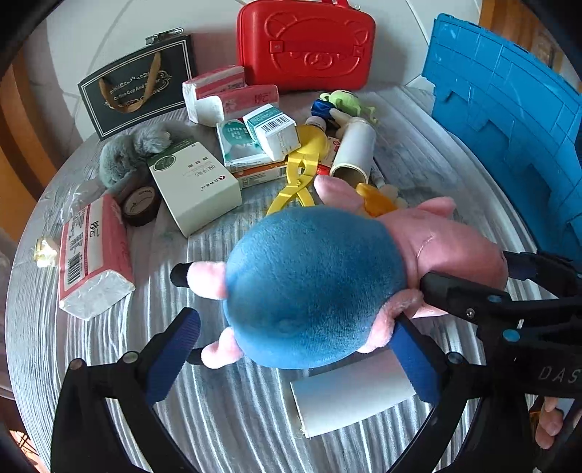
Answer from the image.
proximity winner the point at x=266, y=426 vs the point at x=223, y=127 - the point at x=266, y=426
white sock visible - no
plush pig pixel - x=312, y=291
